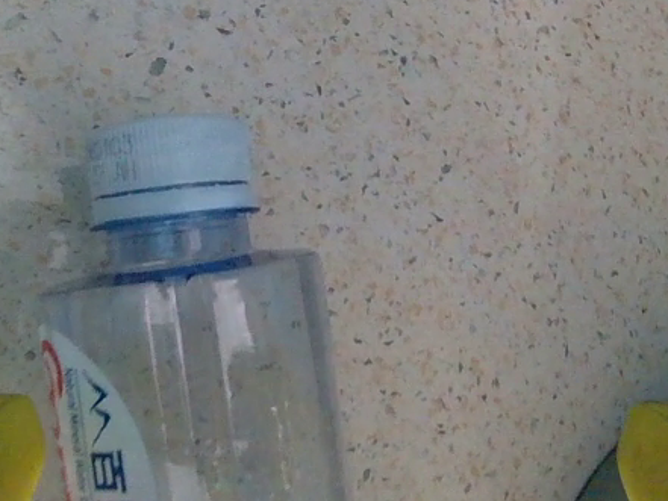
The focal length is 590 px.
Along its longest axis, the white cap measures 3.0 cm.
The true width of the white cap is 1.8 cm.
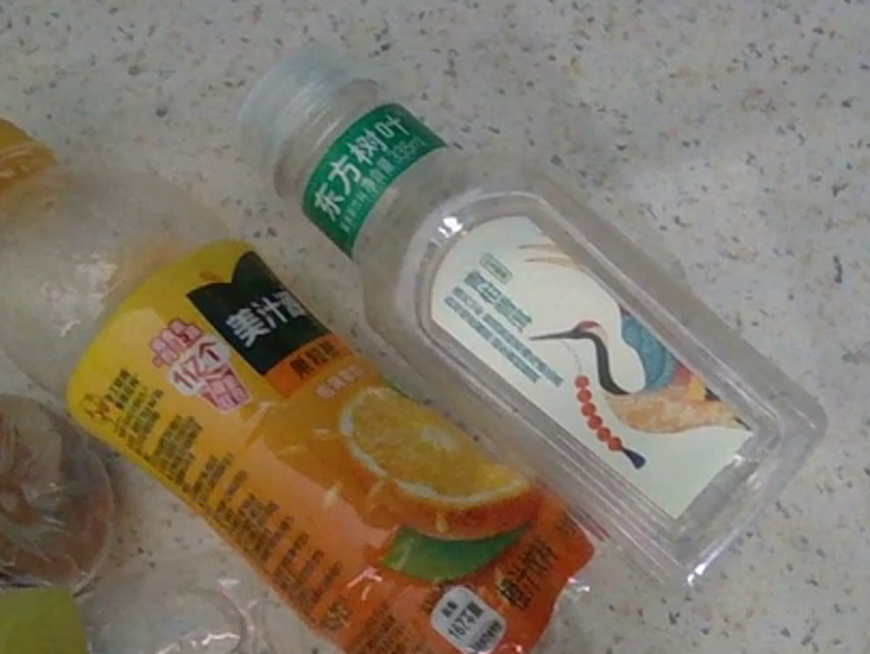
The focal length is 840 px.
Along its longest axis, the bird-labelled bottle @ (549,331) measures 15.7 cm.
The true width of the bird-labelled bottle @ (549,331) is 5.6 cm.
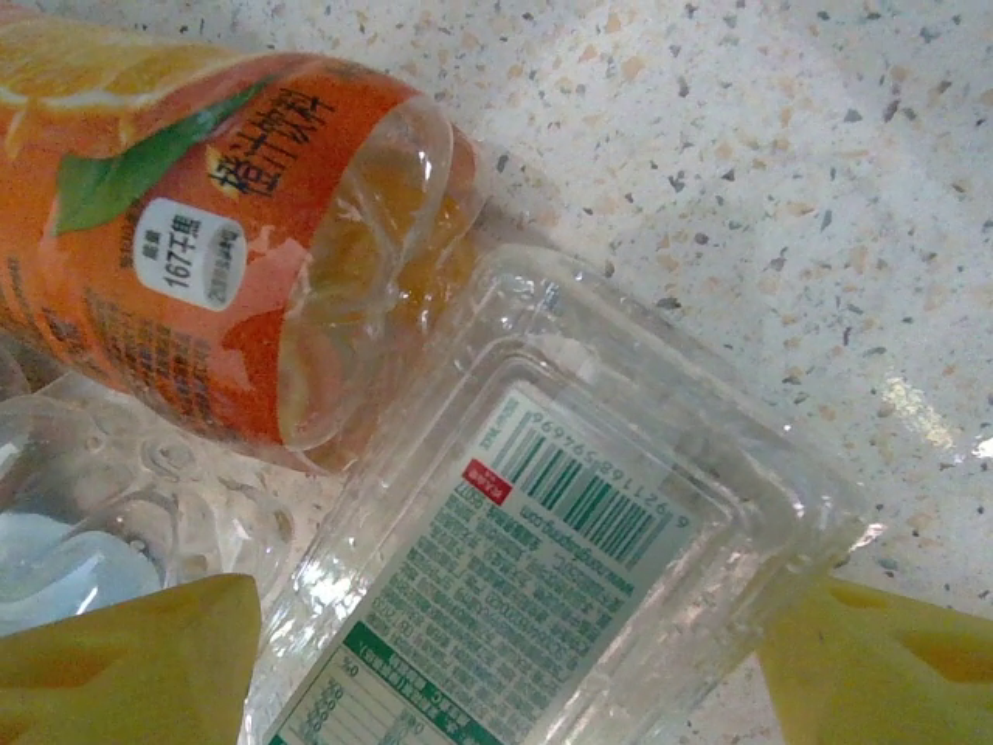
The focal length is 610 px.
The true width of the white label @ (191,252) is 1.1 cm.
